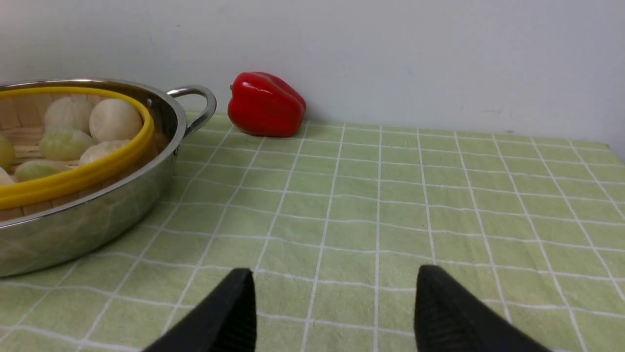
Question: Depth-wise, the spot at (565, 283) or the spot at (392, 65): which comes first?
Answer: spot at (565, 283)

Question: Tell me if the spot at (563, 284) is beyond 20 cm from the camera. Return a boolean.
Answer: True

Question: Give the range difference of the spot at (244, 71) relative to the spot at (270, 280). Answer in centimeters. A rough figure will do.
Answer: 24

Question: How far away from the viewer does the spot at (348, 118) sit (centimeters)? A rough figure will do.
Answer: 58

Question: What's the distance to the spot at (530, 125) from the camera position (centimeters)? A rough figure will do.
Answer: 54

Question: How far from the spot at (563, 284) is the spot at (530, 125) (centimeters)? A rough figure will do.
Answer: 27

